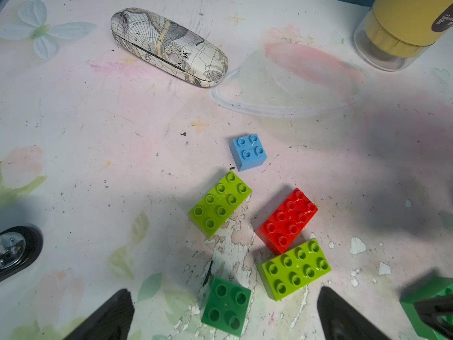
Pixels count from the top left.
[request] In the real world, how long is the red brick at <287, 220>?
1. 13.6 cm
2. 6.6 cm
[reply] 2.
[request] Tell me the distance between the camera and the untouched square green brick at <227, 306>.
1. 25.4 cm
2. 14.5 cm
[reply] 2.
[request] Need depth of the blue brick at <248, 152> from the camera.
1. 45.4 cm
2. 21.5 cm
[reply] 2.
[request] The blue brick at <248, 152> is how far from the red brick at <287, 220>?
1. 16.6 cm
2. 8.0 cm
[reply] 2.
